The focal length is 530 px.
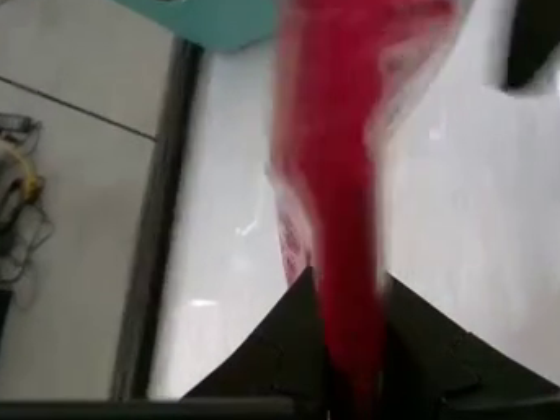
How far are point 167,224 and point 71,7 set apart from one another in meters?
2.887

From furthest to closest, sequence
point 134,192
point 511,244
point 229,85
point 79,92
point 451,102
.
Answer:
point 79,92 > point 134,192 > point 229,85 > point 451,102 > point 511,244

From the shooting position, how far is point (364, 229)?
7.2 centimetres

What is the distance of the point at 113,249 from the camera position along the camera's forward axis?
194.6 centimetres

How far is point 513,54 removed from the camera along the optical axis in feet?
0.357

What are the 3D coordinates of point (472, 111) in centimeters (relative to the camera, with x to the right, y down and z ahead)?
(11.1, -5.7, 29.9)

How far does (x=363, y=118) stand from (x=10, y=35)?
12.496 feet

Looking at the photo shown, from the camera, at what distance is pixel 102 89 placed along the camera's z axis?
2381 mm

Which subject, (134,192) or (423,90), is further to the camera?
(134,192)

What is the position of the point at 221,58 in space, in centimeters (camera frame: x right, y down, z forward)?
(-5.2, -13.4, 46.6)

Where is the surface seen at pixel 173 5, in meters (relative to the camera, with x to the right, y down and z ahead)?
(-0.077, -0.149, 0.386)

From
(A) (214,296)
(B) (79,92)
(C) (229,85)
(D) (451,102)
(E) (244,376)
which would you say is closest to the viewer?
(E) (244,376)

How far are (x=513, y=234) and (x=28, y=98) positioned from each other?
9.930ft

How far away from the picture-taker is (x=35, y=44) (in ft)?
9.924

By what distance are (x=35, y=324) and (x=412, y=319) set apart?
2306 millimetres

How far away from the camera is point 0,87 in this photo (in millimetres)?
3135

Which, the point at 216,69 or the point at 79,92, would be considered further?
the point at 79,92

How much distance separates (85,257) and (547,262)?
199.3 cm

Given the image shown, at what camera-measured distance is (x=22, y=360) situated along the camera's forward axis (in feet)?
6.881

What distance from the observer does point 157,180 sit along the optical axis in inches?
17.62

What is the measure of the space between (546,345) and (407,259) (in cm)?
8.5

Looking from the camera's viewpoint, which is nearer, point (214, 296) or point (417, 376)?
point (417, 376)

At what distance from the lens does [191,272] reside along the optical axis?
406 mm
